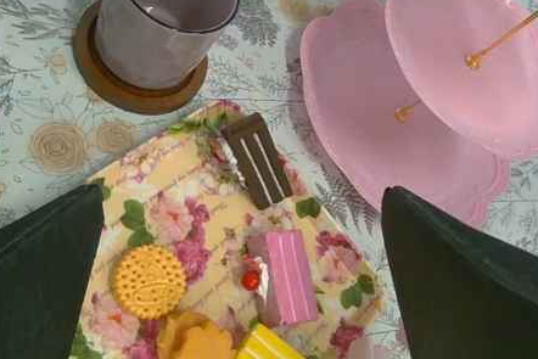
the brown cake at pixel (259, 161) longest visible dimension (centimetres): 7.1
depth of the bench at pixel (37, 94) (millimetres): 377
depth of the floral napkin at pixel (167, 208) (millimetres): 379
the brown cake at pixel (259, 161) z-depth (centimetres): 39.6
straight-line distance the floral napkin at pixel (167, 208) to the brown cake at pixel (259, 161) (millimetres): 77
